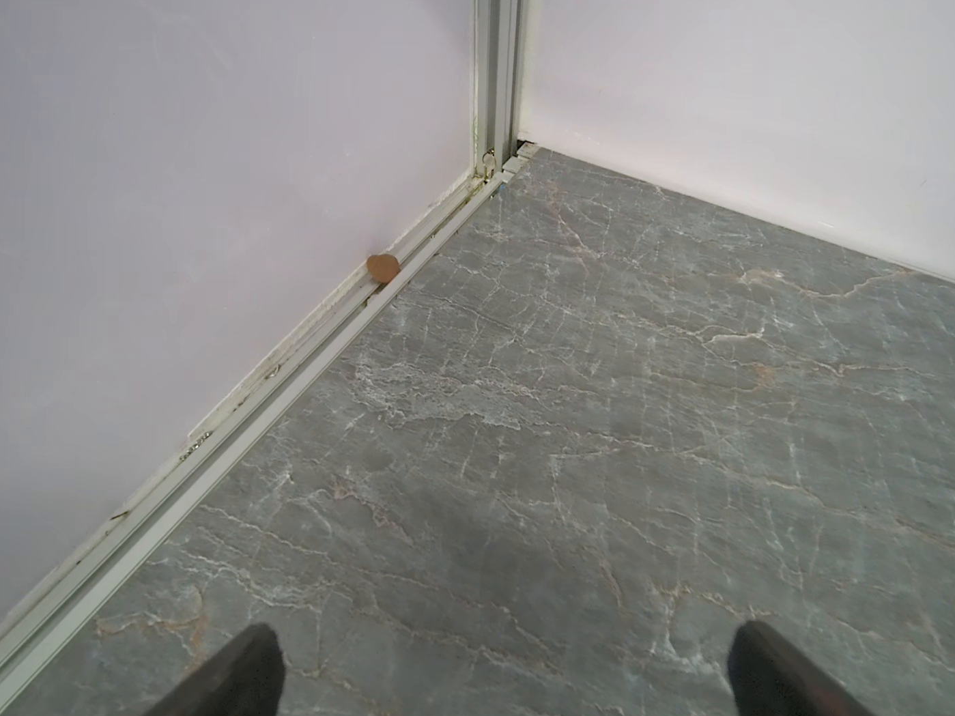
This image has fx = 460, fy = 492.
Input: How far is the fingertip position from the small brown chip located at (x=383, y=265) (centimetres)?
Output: About 31.0 centimetres
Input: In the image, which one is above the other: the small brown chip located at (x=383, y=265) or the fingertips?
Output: The small brown chip located at (x=383, y=265)
